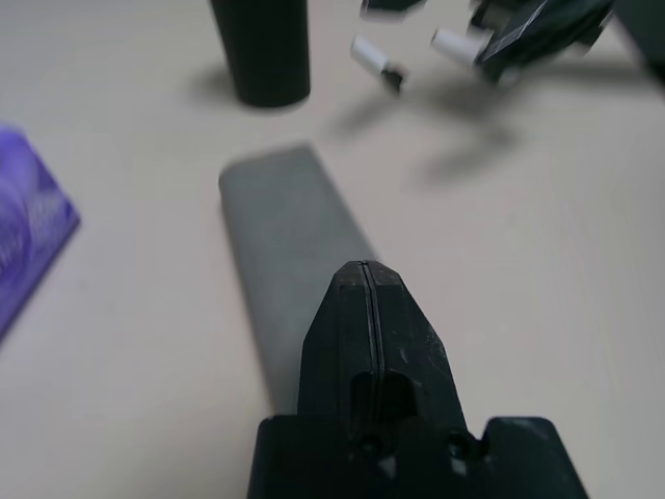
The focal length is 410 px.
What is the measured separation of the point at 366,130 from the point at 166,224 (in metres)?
0.15

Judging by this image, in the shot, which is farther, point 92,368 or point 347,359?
point 92,368

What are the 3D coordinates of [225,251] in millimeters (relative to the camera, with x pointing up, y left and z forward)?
(0, 57, 212)

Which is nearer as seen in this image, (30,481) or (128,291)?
(30,481)

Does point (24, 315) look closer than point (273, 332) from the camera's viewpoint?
No

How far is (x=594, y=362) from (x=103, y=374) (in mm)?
197

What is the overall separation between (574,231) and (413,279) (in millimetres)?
89

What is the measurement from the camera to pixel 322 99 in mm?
323

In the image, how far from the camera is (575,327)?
16.9 centimetres

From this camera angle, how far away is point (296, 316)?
14.9cm

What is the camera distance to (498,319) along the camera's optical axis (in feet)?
0.57

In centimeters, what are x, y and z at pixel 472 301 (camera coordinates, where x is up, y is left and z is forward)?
(-2.3, -6.1, 18.1)

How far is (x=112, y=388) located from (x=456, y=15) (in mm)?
474

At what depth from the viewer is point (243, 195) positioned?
0.659ft

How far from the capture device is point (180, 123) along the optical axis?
0.31 metres

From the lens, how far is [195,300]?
0.625ft

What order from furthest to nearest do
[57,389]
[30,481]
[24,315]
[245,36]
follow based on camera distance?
1. [245,36]
2. [24,315]
3. [57,389]
4. [30,481]

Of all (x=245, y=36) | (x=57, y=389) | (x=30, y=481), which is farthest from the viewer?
(x=245, y=36)

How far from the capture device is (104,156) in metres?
0.28

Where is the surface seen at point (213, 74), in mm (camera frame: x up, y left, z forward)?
(160, 110, 366)

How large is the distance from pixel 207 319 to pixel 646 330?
0.19 meters

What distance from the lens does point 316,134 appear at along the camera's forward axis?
28.7 centimetres

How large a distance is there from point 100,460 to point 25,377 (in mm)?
55
